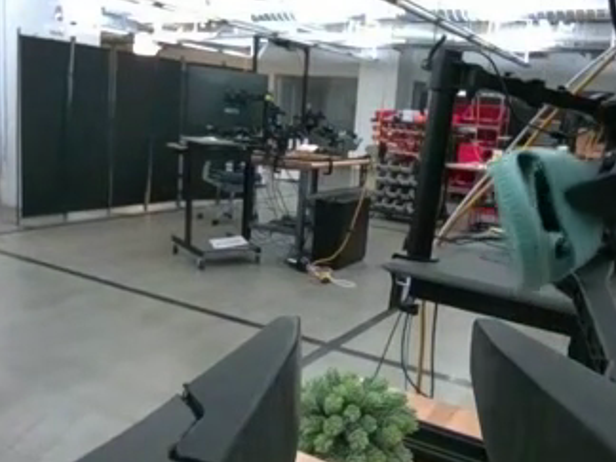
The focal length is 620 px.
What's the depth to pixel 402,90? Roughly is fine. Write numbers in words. five thousand five hundred eleven millimetres
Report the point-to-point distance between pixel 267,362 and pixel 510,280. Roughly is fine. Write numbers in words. one thousand twenty millimetres
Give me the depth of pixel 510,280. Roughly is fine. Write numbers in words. one thousand thirty-nine millimetres
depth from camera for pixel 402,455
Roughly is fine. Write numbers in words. six hundred thirty-two millimetres
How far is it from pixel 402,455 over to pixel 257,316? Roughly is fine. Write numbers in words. three thousand one hundred twenty-one millimetres
